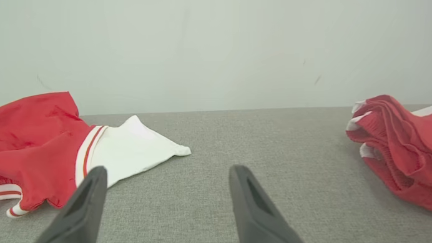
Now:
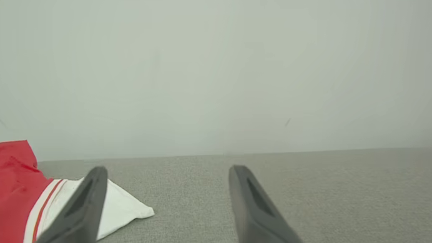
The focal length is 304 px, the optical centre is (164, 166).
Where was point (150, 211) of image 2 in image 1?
[187, 150]
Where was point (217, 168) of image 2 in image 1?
[247, 119]
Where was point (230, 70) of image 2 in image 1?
[262, 26]
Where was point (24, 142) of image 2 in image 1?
[66, 93]
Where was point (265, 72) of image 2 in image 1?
[298, 27]
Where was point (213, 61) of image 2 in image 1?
[246, 16]
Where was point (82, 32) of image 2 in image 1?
out of view
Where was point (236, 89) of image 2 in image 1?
[267, 45]
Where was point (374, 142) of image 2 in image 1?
[408, 101]
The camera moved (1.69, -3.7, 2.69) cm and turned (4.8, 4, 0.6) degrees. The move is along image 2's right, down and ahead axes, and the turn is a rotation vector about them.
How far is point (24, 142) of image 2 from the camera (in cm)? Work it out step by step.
In image 1: (66, 93)
Lens distortion: small
Without the rotation = (66, 93) rotated by (-4.8, -4, -0.6) degrees = (43, 119)
Parallax in y = 119 - 142 = -23 px
Pixels from centre = 119 - 166 = -47 px
Depth = (focal length * move down - pixels from centre * move ahead) / parallax = (304 * (-3.7) - (-47) * 2.69) / (-23) = (-1124.8 - (-126.43)) / (-23) = -998.37 / (-23) = 43.4 cm
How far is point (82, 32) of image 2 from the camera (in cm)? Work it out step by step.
In image 1: out of view, so can't triangulate
Depth ~ 56.0 cm
